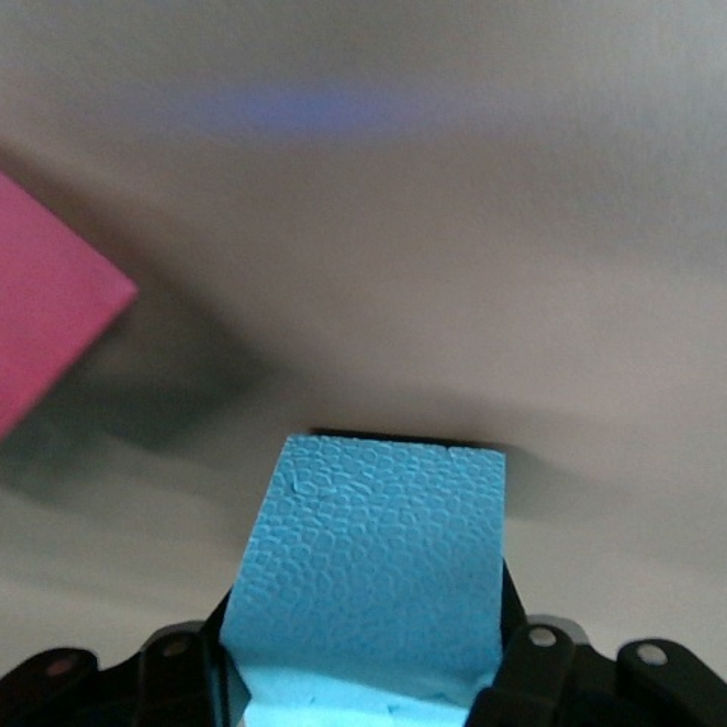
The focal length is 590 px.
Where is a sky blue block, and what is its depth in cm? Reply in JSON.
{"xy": [362, 620], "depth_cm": 11.8}
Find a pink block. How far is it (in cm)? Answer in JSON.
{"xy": [23, 294], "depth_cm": 11.7}
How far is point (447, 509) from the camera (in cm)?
13.9
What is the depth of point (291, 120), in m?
0.11
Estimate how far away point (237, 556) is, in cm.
20.7
